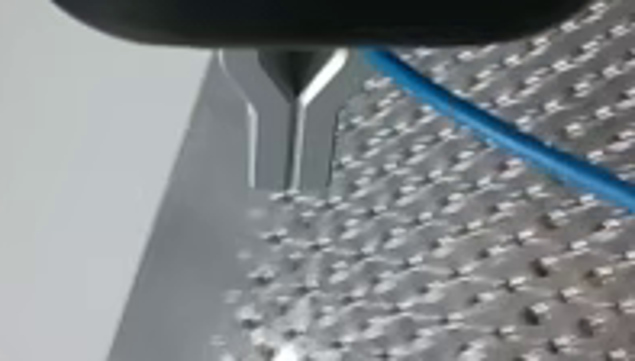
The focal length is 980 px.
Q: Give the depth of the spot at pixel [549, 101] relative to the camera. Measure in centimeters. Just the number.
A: 42.9
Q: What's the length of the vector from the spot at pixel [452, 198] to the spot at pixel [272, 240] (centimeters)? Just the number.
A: 8.0
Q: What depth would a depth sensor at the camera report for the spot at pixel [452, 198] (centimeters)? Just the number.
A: 42.1
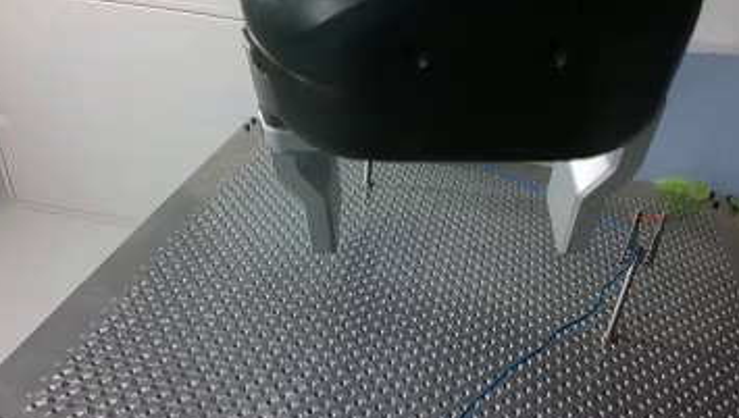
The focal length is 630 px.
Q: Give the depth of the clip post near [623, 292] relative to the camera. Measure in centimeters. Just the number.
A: 65.2
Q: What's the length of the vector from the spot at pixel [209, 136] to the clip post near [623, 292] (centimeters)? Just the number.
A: 131.1
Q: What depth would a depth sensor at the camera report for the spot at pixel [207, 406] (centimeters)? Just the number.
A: 59.3
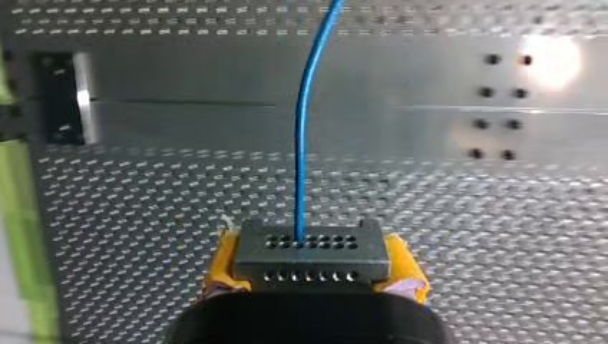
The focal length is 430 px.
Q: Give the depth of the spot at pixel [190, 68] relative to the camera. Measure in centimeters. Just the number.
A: 44.2
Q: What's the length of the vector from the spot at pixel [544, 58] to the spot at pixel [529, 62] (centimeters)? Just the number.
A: 1.2
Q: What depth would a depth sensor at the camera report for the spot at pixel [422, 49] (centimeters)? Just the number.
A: 40.7
